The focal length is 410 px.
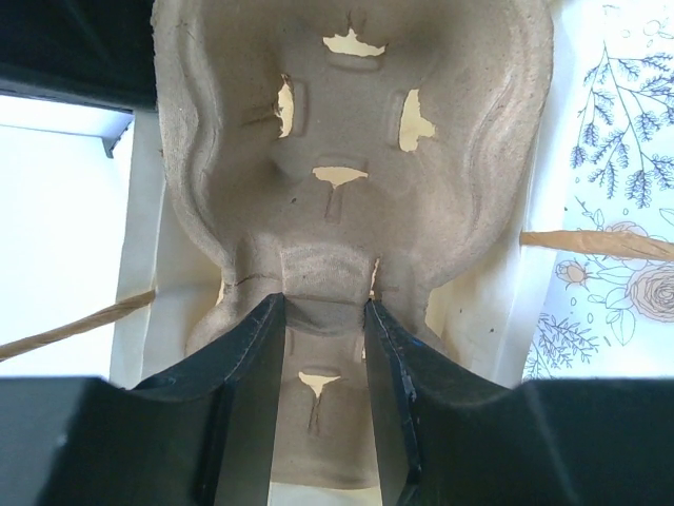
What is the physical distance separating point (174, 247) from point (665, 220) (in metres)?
0.301

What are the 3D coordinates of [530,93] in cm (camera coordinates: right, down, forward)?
(5.2, -4.2, 10.6)

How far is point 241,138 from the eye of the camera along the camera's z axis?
13.2 cm

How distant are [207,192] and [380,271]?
0.060 metres

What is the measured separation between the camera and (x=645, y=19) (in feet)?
0.877

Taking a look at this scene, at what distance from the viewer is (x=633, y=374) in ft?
0.933

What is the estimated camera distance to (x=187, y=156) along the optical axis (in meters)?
0.118

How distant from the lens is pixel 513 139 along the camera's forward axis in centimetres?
11.2

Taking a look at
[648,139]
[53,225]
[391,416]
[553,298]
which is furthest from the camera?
[53,225]

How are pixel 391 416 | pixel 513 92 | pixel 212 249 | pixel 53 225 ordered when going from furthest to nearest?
pixel 53 225, pixel 212 249, pixel 513 92, pixel 391 416

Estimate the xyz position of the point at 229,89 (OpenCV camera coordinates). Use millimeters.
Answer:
(-29, -49, 120)

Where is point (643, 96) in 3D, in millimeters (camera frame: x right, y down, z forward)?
(209, -106, 270)

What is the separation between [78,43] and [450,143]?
103 millimetres

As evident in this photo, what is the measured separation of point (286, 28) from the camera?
13.1cm

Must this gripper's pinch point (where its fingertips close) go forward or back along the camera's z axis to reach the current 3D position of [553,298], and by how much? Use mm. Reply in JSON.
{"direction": "forward", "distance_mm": 162}

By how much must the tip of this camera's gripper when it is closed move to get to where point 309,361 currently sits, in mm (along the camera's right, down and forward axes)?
(-6, 22, 7)

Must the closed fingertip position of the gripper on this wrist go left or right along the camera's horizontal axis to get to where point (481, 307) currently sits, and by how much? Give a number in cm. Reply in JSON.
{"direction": "right", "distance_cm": 5.8}

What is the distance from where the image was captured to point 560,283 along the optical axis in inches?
12.13

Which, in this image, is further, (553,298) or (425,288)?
(553,298)

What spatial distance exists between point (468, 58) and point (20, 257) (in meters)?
0.656

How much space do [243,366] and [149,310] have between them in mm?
71

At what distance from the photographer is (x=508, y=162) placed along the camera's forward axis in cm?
11.5

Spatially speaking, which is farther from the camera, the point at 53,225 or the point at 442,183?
the point at 53,225

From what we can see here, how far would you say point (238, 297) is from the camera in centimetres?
14.1

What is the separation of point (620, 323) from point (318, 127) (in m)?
0.266

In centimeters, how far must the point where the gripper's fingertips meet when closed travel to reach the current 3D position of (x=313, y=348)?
1.7
